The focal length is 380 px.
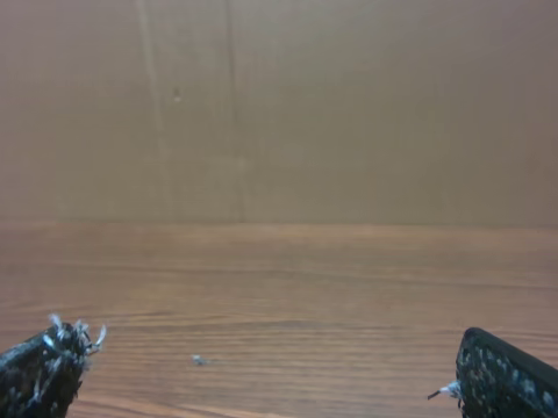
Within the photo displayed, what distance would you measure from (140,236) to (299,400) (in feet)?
1.41

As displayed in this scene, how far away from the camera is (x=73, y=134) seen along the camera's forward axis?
2.196 feet

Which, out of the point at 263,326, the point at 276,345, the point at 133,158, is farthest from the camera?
the point at 133,158

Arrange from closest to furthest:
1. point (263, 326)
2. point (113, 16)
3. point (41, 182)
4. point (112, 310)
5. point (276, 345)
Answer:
point (276, 345) < point (263, 326) < point (112, 310) < point (113, 16) < point (41, 182)

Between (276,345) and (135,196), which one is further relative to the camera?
(135,196)

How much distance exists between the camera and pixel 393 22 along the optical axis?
1.716ft

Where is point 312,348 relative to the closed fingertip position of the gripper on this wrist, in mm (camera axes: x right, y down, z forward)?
(34, 106, 285)

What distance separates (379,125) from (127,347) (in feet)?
1.50

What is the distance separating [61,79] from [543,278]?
0.78m

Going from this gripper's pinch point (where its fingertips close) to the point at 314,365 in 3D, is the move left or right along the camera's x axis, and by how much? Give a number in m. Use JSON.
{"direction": "right", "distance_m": 0.035}

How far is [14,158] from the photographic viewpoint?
2.327ft

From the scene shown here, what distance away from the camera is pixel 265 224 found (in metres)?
0.66

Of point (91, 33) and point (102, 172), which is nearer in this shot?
point (91, 33)

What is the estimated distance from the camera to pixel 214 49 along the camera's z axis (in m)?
0.58

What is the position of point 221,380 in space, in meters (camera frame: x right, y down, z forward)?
(-0.053, 0.159, 0.350)

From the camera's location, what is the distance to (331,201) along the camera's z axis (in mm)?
639

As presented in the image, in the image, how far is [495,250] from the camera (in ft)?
1.76

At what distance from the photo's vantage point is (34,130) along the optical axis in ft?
2.23

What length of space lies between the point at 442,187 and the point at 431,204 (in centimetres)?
3.3

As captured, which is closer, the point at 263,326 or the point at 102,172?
the point at 263,326

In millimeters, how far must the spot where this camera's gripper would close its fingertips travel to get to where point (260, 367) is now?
291

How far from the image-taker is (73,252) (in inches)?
23.83

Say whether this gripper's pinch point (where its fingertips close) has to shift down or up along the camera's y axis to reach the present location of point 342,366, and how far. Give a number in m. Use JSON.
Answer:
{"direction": "down", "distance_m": 0.114}

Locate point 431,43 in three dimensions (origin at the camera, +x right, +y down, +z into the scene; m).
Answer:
(0.214, -0.232, 0.525)

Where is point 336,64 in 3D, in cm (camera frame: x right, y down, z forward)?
(8.5, -21.4, 55.6)

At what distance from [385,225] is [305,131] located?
206 mm

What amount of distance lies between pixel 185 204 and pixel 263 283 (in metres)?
0.27
